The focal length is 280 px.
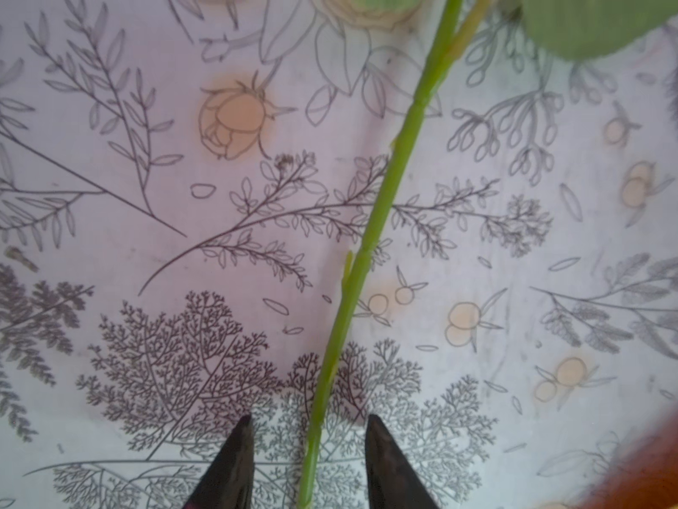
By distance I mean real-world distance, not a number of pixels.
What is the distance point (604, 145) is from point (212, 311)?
0.433 ft

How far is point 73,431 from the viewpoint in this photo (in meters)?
0.08

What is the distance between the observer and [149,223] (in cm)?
7.8

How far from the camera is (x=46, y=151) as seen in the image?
71mm

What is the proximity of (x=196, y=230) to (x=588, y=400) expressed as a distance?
0.492 feet

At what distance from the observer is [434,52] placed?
0.08 metres

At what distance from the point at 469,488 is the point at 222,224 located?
5.06 inches

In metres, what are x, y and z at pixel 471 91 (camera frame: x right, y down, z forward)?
(0.038, -0.044, 0.089)

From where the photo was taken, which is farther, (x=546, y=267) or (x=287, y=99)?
(x=546, y=267)

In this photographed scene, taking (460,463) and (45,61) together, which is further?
(460,463)

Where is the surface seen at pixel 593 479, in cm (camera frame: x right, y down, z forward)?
(10.1, 8.4, 12.0)

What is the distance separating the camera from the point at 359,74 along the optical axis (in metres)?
0.08

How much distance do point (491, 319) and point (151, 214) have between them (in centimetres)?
11.3

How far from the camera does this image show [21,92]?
2.67 inches

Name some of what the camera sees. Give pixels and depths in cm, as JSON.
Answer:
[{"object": "stem", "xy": [372, 231], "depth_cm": 8.9}]

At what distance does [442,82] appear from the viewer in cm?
8.7

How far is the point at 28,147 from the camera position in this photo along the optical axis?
70mm
